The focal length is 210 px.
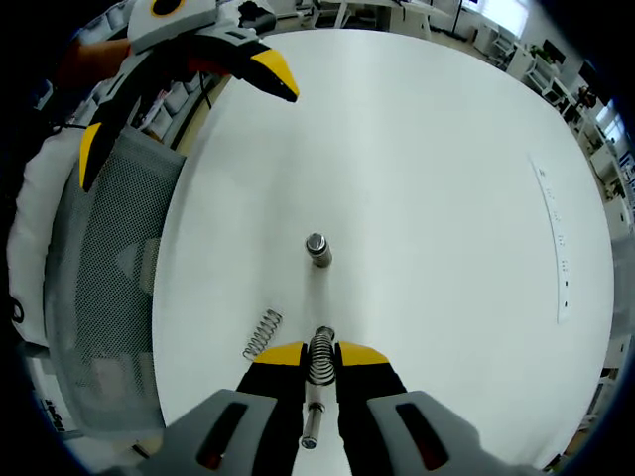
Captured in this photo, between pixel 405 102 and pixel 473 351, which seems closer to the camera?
pixel 473 351

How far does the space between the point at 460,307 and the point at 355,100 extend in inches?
11.84

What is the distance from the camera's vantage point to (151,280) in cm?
22.6

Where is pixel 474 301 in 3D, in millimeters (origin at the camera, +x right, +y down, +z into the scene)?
(161, 60, 171)

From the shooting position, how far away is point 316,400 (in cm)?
16.1

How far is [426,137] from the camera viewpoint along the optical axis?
225 mm

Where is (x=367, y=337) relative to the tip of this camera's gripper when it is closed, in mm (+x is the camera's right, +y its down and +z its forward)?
(38, 22, 49)

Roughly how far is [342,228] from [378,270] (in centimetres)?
5.3

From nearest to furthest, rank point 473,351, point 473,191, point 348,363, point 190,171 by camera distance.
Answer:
point 348,363
point 473,351
point 473,191
point 190,171

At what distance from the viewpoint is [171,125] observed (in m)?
1.148

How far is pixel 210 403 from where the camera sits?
0.046 meters

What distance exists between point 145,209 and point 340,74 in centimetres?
38.1

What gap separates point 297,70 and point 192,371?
49.3 centimetres

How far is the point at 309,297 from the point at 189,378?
0.182 m

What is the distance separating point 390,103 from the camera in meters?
0.245

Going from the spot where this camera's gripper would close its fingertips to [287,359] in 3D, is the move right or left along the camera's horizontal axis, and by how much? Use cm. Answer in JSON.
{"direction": "left", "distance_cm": 2.0}

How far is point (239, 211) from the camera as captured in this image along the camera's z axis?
8.52 inches

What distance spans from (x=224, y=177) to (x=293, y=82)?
164 millimetres

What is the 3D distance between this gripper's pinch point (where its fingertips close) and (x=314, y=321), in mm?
58

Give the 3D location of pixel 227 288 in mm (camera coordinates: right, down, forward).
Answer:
(-96, 44, 196)

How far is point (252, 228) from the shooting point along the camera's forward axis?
0.688 feet

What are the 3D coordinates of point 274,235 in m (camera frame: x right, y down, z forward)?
(-0.047, -0.010, 0.206)

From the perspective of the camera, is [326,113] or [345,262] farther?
[326,113]

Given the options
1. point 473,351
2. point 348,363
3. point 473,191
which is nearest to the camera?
point 348,363

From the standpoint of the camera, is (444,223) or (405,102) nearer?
(444,223)

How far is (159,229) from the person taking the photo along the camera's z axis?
0.241 m

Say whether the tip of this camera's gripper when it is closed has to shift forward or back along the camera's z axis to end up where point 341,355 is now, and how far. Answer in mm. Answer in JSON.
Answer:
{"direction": "back", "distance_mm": 35}
